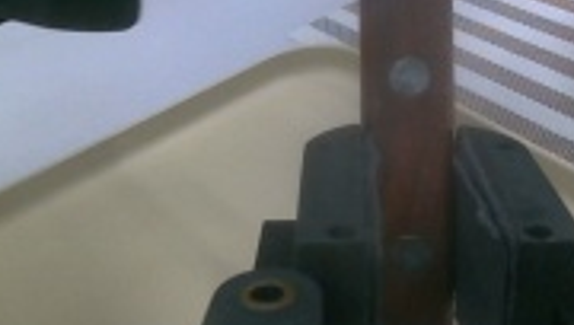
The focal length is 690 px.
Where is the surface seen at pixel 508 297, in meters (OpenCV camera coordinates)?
(0.024, 0.015, 0.074)

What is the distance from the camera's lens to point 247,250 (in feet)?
0.800

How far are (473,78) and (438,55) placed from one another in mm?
222

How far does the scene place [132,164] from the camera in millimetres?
301

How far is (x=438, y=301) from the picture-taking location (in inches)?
3.47

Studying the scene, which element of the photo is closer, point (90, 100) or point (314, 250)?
point (314, 250)

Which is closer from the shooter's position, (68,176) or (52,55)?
(68,176)

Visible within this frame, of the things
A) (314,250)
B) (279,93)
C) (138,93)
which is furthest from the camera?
(138,93)

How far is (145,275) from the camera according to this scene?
0.247 metres

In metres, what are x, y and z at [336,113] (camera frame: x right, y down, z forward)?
(0.022, -0.021, 0.297)

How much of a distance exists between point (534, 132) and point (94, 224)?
174mm

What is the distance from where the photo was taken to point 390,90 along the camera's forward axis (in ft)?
0.287

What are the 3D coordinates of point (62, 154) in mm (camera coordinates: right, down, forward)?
(-101, -4, 323)

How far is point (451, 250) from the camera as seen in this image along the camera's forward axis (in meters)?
0.089

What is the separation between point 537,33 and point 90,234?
21.4cm

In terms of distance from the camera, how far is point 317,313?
0.067 m

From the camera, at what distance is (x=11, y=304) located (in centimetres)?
25.1

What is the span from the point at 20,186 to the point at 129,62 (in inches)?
4.52

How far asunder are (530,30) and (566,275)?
0.270 m

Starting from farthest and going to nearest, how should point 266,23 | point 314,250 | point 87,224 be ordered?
point 266,23
point 87,224
point 314,250

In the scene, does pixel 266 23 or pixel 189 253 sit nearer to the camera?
pixel 189 253

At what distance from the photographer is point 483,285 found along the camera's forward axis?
3.17 inches

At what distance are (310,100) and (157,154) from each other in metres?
0.070
